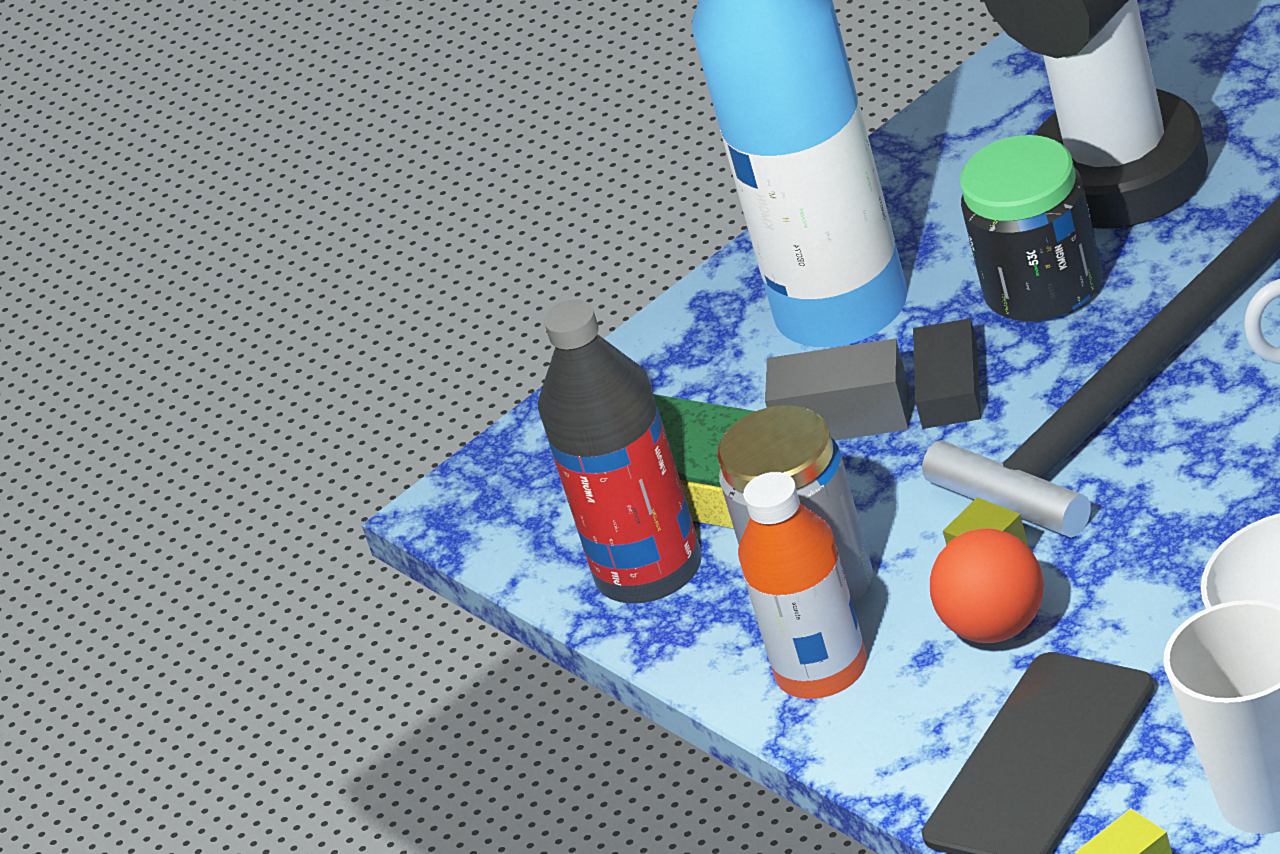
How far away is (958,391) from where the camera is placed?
10.016 feet

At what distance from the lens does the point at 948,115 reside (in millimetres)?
3311

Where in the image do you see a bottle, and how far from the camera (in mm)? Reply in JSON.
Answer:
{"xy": [799, 592], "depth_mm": 2850}

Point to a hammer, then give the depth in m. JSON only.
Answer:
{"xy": [1101, 395], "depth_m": 3.017}

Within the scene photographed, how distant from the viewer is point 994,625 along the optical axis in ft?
9.41

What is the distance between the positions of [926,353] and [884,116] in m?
1.49

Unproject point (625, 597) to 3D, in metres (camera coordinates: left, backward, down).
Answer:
(0.009, -3.005, 0.103)

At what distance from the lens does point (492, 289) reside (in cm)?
449.4

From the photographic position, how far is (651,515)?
9.733 ft

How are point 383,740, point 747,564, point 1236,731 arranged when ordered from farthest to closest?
point 383,740, point 747,564, point 1236,731

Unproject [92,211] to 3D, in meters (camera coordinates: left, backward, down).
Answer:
(0.524, -4.739, -0.206)

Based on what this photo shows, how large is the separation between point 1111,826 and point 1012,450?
38.3 cm

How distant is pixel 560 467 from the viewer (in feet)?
9.70

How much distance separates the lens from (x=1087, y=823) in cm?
277.2

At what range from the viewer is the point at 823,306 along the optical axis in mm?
3130

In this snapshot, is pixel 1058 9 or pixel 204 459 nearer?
pixel 1058 9

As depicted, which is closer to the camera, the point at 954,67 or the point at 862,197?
the point at 862,197

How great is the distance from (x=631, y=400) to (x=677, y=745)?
3.551 feet

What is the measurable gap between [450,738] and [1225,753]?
1434 millimetres
